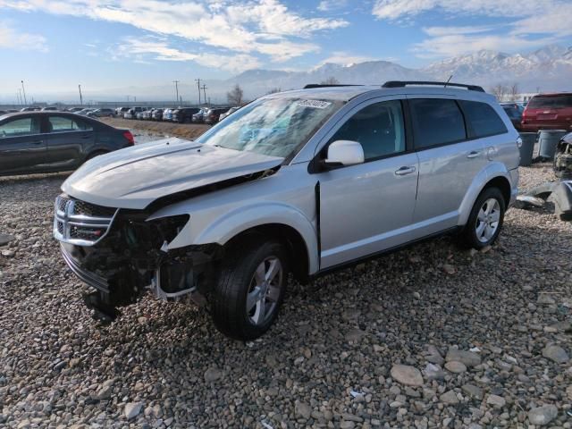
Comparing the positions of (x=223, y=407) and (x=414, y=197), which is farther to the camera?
(x=414, y=197)

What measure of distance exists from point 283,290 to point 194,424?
3.87ft

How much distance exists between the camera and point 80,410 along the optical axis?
2631mm

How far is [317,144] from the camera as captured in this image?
3363 mm

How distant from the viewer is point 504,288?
416 centimetres

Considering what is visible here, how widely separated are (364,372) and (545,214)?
5171 millimetres

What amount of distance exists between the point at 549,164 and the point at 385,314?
10.5m

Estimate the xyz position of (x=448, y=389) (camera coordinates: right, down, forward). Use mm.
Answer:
(1031, 1111, 2791)

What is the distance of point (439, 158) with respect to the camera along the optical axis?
4.20 meters

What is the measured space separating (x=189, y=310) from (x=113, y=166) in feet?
4.35

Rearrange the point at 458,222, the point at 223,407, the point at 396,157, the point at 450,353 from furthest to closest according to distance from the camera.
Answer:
1. the point at 458,222
2. the point at 396,157
3. the point at 450,353
4. the point at 223,407

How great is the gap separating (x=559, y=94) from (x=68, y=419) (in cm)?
1737

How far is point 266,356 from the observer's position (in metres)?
3.11

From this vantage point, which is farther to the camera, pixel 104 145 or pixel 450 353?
pixel 104 145

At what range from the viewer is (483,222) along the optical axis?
4.93 metres

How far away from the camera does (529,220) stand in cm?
636

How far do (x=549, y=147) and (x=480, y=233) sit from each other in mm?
8798

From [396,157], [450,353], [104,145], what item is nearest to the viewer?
[450,353]

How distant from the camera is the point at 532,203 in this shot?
22.9ft

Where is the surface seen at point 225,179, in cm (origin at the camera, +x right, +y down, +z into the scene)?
(-40, -23, 291)

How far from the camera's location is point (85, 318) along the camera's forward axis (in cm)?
363

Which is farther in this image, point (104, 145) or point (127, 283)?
point (104, 145)

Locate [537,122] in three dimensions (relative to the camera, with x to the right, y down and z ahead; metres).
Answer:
(8.75, -3.19, 15.27)
